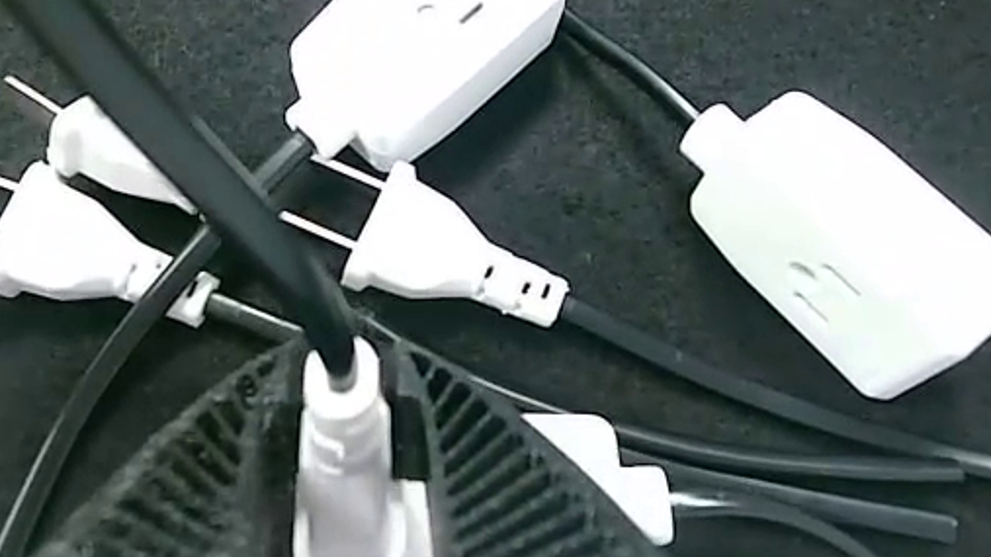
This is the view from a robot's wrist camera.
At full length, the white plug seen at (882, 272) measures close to 5.6 centimetres.
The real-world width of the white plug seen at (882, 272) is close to 3.1 centimetres.
